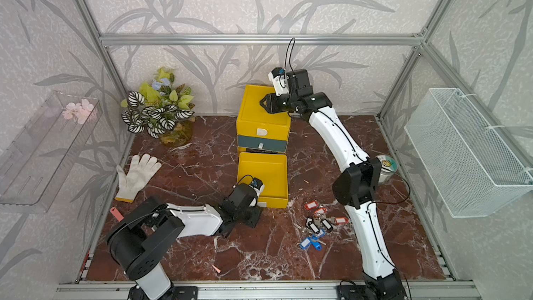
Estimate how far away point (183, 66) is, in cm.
107.4
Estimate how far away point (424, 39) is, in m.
0.950
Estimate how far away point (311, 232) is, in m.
0.881
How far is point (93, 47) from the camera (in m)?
0.952
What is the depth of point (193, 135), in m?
1.158
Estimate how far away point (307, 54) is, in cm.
104.1
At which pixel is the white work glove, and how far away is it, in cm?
(142, 169), 103.4 cm
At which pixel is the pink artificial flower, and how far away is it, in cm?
(81, 111), 78.3 cm
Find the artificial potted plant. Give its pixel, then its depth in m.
(162, 109), 0.881 m
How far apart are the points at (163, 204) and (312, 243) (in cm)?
55.5
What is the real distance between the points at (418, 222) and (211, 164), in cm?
77.6
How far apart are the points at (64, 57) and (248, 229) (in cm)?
81.0
